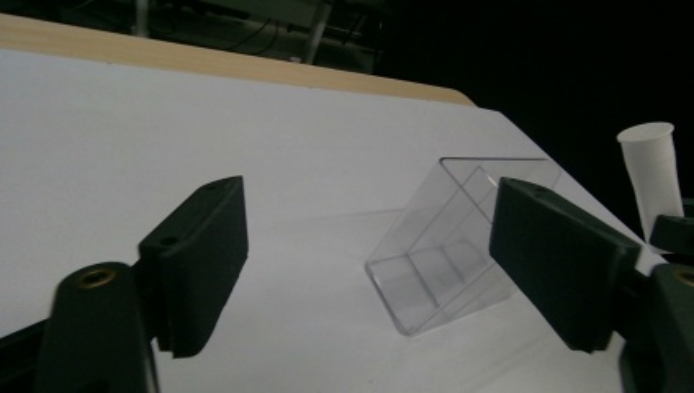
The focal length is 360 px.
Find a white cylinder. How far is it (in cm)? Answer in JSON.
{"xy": [644, 140], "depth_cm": 21.6}
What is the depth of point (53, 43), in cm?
32.6
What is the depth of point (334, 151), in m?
0.348
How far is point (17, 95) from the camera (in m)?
0.246
